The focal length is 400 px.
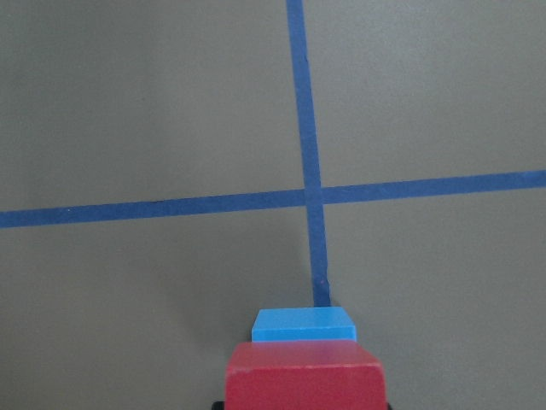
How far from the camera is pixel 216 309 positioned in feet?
0.762

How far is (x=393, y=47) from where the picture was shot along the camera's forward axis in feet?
0.775

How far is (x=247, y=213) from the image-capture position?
23.4cm

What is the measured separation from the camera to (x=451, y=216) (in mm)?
230

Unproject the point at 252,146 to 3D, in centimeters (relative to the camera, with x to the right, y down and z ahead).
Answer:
(-1.2, -3.6, 23.6)

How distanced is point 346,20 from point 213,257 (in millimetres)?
162

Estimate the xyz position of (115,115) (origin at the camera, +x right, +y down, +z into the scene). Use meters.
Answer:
(-0.095, -0.055, 0.240)

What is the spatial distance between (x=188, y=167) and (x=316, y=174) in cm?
7.6

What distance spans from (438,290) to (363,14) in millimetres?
169

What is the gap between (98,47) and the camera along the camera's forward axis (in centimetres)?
24.2

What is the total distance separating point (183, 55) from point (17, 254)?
0.514 ft

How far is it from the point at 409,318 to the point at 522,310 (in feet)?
0.213

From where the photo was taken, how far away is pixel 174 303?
23.3 centimetres

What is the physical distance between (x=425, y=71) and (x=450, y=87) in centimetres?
1.7

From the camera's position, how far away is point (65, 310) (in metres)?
0.235

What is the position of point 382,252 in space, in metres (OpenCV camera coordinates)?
(0.064, 0.027, 0.231)

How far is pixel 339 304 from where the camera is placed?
0.754ft

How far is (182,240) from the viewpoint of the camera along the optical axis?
0.770 ft
